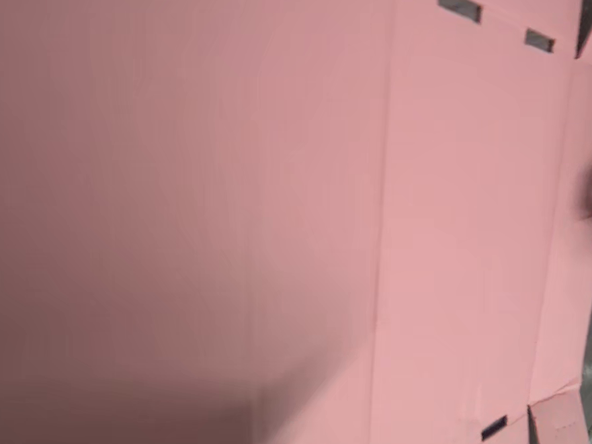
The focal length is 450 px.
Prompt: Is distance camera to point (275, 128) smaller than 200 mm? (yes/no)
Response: yes

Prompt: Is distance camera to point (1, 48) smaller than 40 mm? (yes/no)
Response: no

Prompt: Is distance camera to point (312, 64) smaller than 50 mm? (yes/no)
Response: no

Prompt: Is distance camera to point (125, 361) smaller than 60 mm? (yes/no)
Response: no

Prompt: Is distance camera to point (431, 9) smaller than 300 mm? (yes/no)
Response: yes

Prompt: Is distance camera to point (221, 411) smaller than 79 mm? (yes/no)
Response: no

